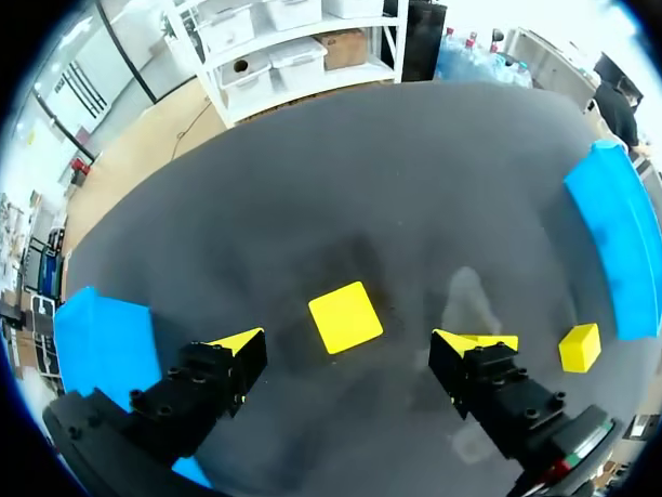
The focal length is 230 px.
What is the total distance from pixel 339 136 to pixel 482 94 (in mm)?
222

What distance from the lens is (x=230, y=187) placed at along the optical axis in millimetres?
181

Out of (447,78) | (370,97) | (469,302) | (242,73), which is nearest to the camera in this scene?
(469,302)

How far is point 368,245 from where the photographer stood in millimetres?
152

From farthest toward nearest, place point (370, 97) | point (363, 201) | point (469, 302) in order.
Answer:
point (370, 97)
point (363, 201)
point (469, 302)

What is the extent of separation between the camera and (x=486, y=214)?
0.15 m

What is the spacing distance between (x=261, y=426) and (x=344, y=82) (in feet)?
4.85

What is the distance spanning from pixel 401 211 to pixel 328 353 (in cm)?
11.0

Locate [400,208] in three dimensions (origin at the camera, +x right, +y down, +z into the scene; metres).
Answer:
(0.050, -0.029, 0.158)

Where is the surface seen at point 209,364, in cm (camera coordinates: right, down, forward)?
(-4.7, 4.4, 7.0)

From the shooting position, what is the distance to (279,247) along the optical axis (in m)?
0.16

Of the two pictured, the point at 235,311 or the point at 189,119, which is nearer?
the point at 235,311

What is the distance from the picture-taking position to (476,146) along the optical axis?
17.2cm

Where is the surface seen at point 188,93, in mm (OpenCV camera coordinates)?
(-1480, -1556, 1570)

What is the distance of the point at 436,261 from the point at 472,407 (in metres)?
0.10

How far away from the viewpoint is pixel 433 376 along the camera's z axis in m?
0.12

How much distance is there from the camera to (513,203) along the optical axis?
0.15 meters

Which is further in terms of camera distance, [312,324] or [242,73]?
[242,73]

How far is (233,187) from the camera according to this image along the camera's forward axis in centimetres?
18.1

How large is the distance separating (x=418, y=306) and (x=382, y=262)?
0.124ft

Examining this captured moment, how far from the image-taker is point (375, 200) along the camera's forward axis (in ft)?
0.53

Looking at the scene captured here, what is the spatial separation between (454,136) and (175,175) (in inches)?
11.46

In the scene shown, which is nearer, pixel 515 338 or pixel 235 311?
pixel 515 338
